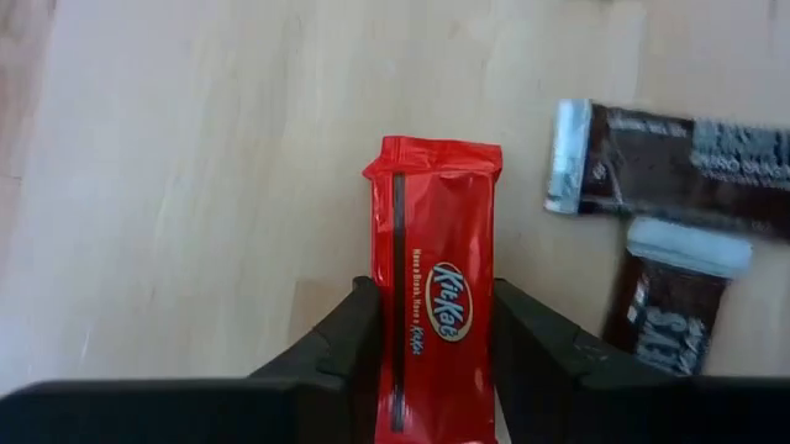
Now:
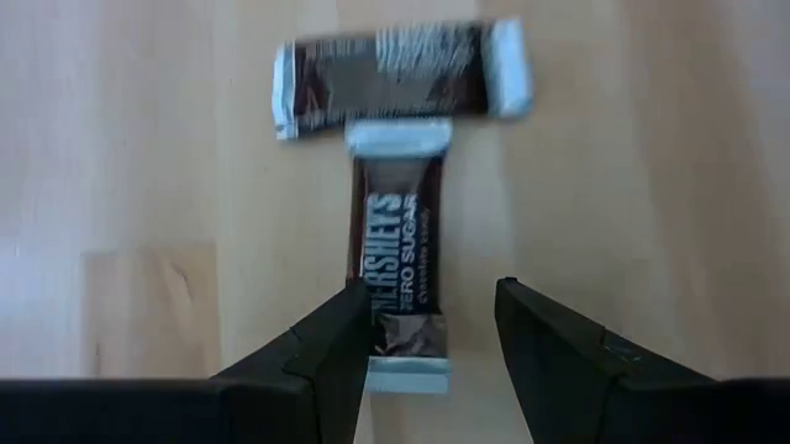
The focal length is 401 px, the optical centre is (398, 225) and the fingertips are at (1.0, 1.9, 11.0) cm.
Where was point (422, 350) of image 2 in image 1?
out of view
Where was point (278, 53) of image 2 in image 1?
[562, 108]
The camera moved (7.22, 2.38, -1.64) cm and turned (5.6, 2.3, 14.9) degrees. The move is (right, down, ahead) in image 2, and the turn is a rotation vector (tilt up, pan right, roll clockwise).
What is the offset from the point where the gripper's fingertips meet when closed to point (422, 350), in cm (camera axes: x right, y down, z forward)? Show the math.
In image 1: out of view, so can't triangulate
Depth ≈ 10.9 cm
Right of the camera = (x - centre x) * depth / focal length = (422 - 398) * 10.9 / 401 = 0.7 cm
Down from the camera = (y - centre y) * depth / focal length = (350 - 225) * 10.9 / 401 = 3.4 cm
Offset = (right, down, depth) - fingertips = (0.7, 3.4, 10.9) - (1.0, 1.9, 11.0) = (-0.3, 1.5, -0.1) cm
Would the fingertips close on that exact spot? maybe
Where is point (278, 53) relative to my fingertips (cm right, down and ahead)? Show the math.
In image 1: (562, 108)
Lens distortion: small
With the camera's turn undone = (562, 108) rotated by (-5.6, -2.3, -14.9) degrees = (511, 116)
Disparity in x = 511 - 278 = 233 px
Pixels from centre = 511 - 398 = 113 px
Depth = (focal length * move right - pixels from centre * move ahead) / disparity = (401 * 7.22 - 113 * (-1.64)) / 233 = (2895.22 - (-185.32)) / 233 = 3080.54 / 233 = 13.2 cm
Right of the camera = (x - centre x) * depth / focal length = (278 - 398) * 13.2 / 401 = -4.0 cm
Down from the camera = (y - centre y) * depth / focal length = (53 - 225) * 13.2 / 401 = -5.7 cm
Offset = (right, down, depth) - fingertips = (-4.0, -5.7, 13.2) - (1.0, 1.9, 11.0) = (-5.0, -7.6, 2.2) cm
Would the fingertips close on that exact spot? no
